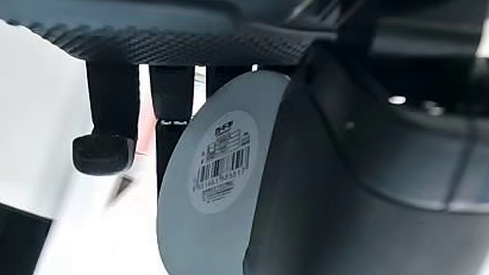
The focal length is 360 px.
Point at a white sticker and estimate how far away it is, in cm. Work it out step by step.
Pixel: (226, 150)
Endpoints: (204, 212), (243, 110)
Span in pixels = √((243 − 204)² + (212 − 110)²) = 109 px
Actual span ≈ 2.9 cm
Depth = focal length × actual span / span in pixels = 360 × 2.9 / 109 = 9.6 cm
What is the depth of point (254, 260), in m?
0.07
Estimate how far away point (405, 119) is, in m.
0.04
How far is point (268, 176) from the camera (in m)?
0.07
